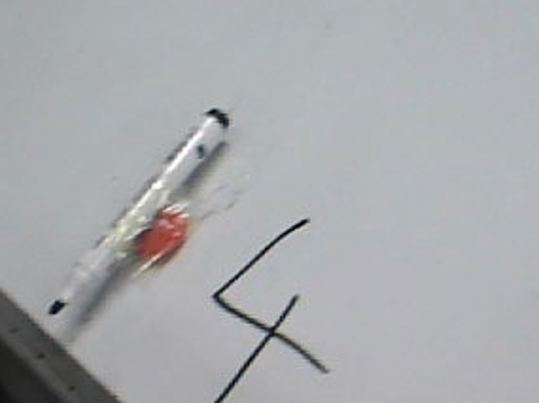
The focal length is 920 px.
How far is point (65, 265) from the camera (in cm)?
48.7
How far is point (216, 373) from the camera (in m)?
0.394
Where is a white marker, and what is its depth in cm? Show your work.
Position in the image: (93, 269)
Opposite edges: (56, 313), (226, 115)
Size in pixels = √((226 - 56)² + (313 - 115)²) = 261 px
Physical size ≈ 13.3 cm
Depth = focal length × physical size / size in pixels = 920 × 13.3 / 261 = 46.9 cm
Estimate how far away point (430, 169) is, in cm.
40.3
